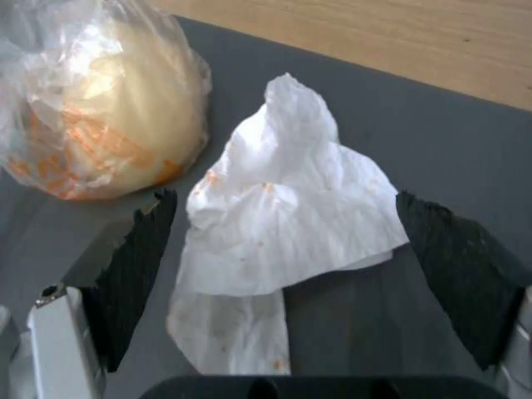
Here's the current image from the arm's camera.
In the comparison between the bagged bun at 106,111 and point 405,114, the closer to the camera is the bagged bun at 106,111.
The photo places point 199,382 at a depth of 5.0 cm.
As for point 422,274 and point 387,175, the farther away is point 387,175.
